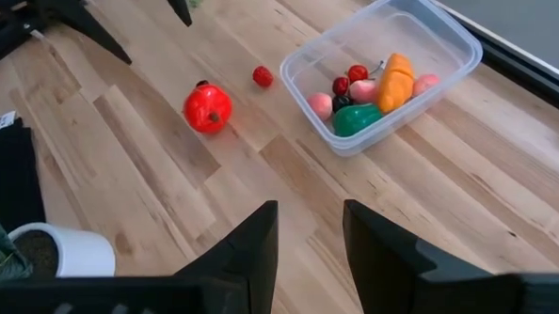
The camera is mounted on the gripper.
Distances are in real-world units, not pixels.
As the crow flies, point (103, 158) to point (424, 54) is 45.4 centimetres.
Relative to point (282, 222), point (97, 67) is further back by 14.9 centimetres.
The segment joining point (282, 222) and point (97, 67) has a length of 39.9 centimetres.
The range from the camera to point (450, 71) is 37.2 centimetres.
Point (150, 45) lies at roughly 49.0 centimetres from the camera.
